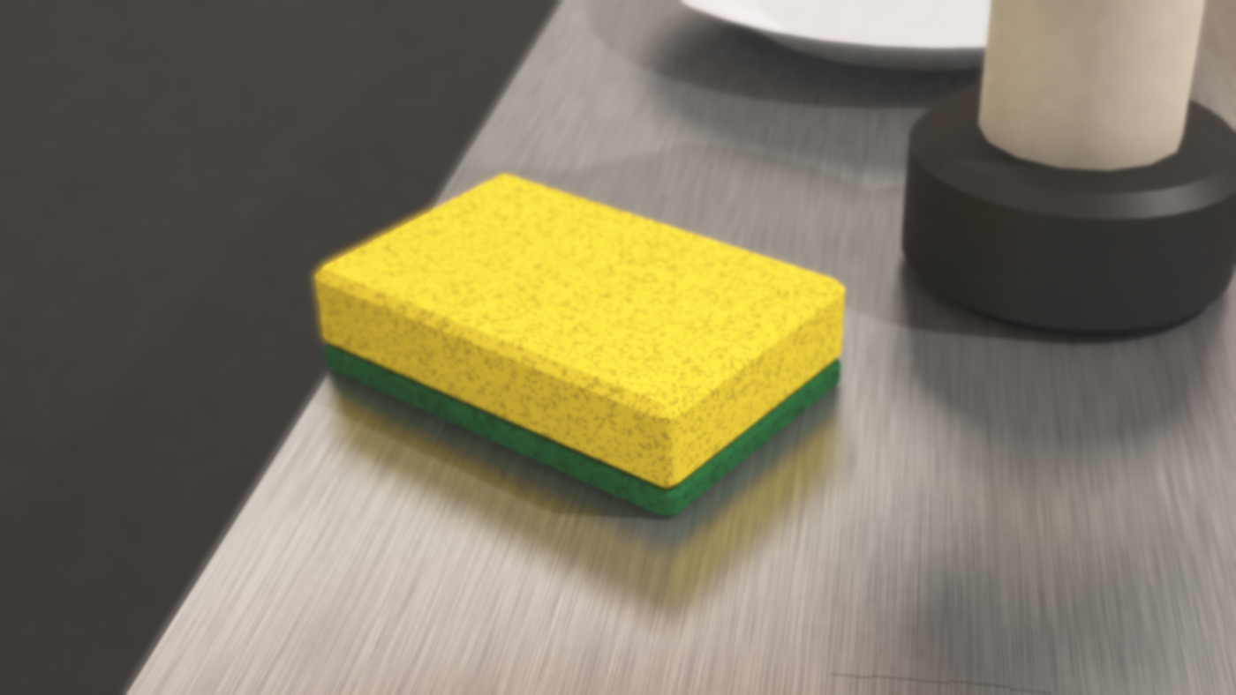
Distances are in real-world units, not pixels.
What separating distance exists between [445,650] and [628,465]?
0.170ft

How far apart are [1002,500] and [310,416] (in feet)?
0.466

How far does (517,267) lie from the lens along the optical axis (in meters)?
0.336

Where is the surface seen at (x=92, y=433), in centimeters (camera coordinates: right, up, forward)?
(-56.3, -9.2, 170.4)

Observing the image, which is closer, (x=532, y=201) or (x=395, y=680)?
(x=395, y=680)

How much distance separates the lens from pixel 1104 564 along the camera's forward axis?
28.5 centimetres

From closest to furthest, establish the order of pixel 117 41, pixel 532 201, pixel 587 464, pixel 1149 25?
1. pixel 587 464
2. pixel 1149 25
3. pixel 532 201
4. pixel 117 41

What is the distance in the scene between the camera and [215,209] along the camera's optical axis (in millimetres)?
2176

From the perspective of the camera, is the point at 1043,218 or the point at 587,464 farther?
the point at 1043,218

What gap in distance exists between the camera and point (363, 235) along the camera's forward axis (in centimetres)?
209.6

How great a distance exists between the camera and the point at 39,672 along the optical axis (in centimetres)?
138.1

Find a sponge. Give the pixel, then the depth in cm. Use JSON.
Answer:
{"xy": [585, 336], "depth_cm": 31.0}

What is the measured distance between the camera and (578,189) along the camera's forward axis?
0.427m

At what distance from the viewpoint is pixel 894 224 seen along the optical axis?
0.404 meters

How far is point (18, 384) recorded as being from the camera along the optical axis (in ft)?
5.885

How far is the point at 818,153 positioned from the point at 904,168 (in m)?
0.025

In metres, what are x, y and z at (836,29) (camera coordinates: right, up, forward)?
(0.071, 0.103, 0.517)

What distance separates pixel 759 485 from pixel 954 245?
8.3cm
